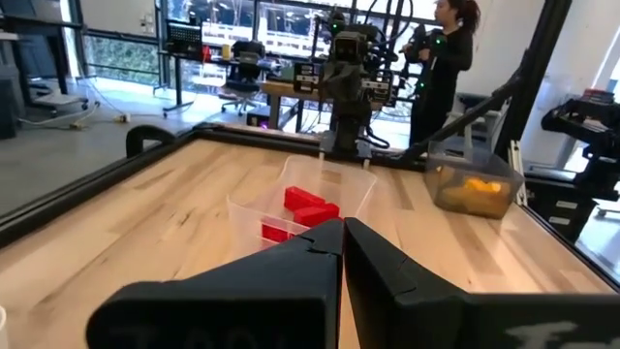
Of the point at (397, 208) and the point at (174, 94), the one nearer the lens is the point at (397, 208).
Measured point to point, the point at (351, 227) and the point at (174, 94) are 500 centimeters apart.
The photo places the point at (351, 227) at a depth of 10 centimeters.
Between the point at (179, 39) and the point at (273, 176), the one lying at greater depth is the point at (179, 39).
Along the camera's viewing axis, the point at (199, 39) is 395 centimeters out.
